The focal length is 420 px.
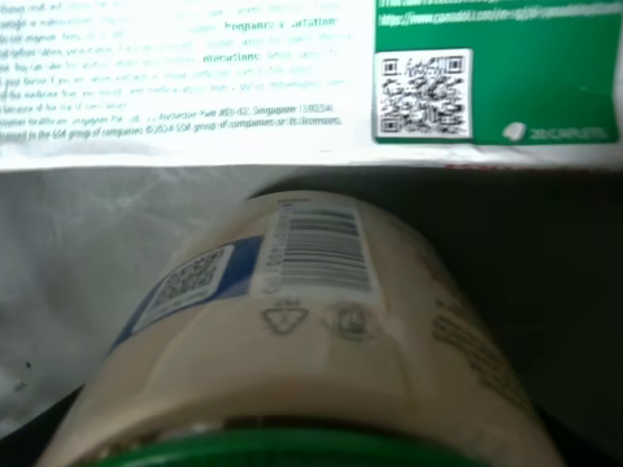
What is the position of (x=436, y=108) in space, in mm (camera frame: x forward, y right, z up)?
(61, 18, 18)

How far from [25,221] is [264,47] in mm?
81

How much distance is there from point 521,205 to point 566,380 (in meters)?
0.046

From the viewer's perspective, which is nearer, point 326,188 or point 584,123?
point 584,123

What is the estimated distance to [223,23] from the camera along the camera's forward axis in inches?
2.39

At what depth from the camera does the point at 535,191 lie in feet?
0.277

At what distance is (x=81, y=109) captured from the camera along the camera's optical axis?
0.066 metres

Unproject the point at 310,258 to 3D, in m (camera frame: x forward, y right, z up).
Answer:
(0.067, 0.000, -0.004)

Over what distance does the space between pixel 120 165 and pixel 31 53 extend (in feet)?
0.070

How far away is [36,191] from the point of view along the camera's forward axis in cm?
10.0

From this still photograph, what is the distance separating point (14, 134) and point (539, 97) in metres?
0.081

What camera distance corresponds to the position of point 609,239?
86mm

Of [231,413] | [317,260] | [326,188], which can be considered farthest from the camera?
[326,188]

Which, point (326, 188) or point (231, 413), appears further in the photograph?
point (326, 188)

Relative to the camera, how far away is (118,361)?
0.200 ft

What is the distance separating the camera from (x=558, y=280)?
0.298 ft

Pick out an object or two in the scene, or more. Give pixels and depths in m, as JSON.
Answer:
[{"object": "bottle", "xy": [312, 339], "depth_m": 0.052}]

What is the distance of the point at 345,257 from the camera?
0.068 meters
